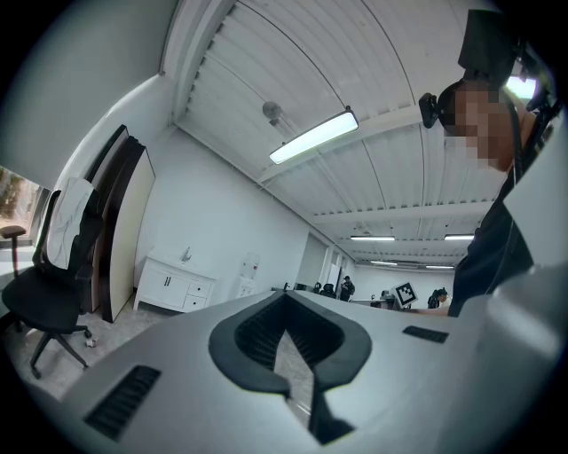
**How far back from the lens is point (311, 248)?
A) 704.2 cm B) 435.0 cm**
B

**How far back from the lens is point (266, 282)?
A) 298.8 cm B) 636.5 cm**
A

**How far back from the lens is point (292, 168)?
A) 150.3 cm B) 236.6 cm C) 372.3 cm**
B

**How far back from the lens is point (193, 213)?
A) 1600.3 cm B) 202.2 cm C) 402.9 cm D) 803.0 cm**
B

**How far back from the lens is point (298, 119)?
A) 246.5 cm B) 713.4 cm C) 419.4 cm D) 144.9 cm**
D

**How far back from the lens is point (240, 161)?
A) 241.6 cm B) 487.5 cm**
A

